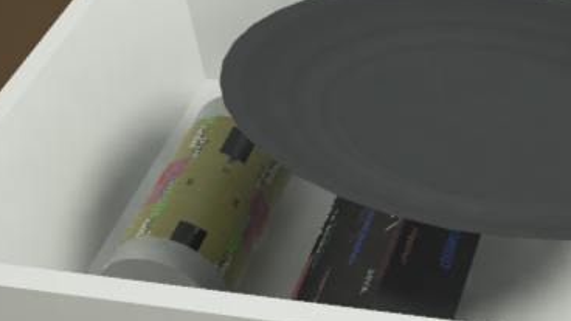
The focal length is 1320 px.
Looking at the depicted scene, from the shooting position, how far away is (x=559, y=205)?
0.53 meters

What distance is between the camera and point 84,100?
686 mm

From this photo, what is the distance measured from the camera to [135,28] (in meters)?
0.73

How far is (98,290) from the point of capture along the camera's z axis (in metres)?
0.52

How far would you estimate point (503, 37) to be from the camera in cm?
66.1

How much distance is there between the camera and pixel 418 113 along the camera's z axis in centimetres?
59.4

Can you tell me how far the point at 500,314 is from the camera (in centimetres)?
63.2
